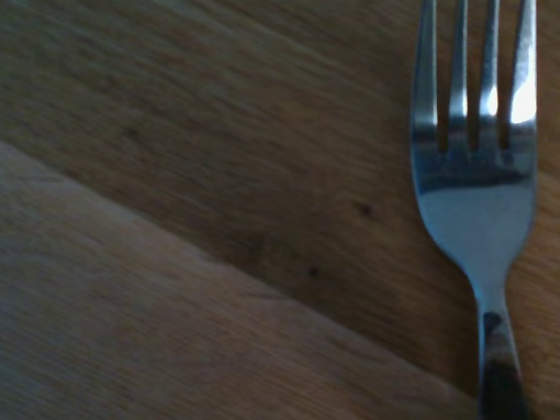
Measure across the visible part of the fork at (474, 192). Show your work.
Real span ≈ 2.6 cm
Edges: (415, 192), (535, 192)
Span in the image = 535 - 415 = 120 px
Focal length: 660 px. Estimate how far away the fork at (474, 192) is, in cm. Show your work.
Depth = focal length * real span / span in the image = 660 * 2.6 / 120 = 14.3 cm
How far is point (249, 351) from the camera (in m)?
0.145
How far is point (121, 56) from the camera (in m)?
0.147
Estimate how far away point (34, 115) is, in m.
0.146
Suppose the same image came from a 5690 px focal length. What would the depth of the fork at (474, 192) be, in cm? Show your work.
Depth = focal length * real span / span in the image = 5690 * 2.6 / 120 = 123.3 cm
